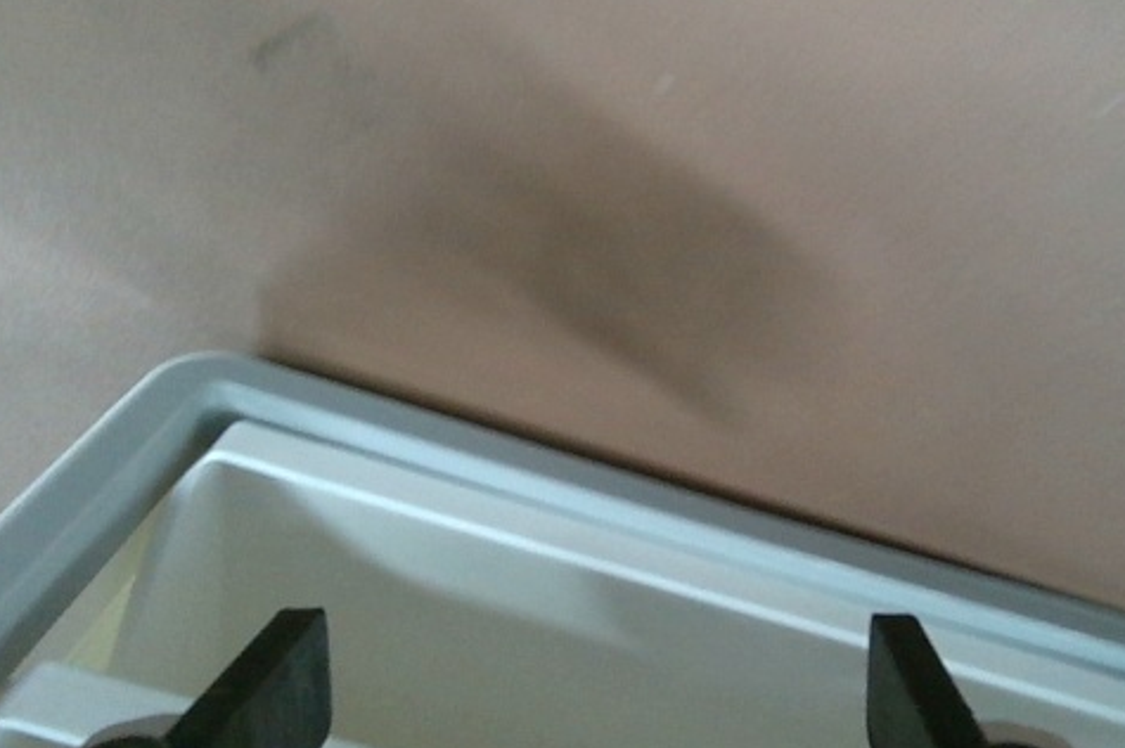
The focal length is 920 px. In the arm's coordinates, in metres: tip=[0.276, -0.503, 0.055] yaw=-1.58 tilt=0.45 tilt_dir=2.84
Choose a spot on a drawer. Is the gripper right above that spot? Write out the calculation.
Drawer: pixel (673, 503)
Spot straight below the gripper: (648, 447)
Offset right in the picture ≈ 0.007 m
Offset up in the picture ≈ -0.010 m
Picture right, in the arm's axes = (cos(yaw), sin(yaw)) = (cos(-1.58), sin(-1.58)) = (-0.009, -1.000)
Picture up, in the arm's axes = (-sin(yaw), cos(yaw)) = (1.000, -0.009)
Move = offset right × picture right + offset up × picture up = 0.007 × (-0.009, -1.000) + (-0.010) × (1.000, -0.009) = (-0.010, -0.007) m
Goal = tip + move = (0.276, -0.503) + (-0.010, -0.007) = (0.266, -0.510) m
Length of the move = √((-0.010)² + (-0.007)²) = 0.012 m
Lined up (within 0.02 m)? 0.012 < 0.02, so yes
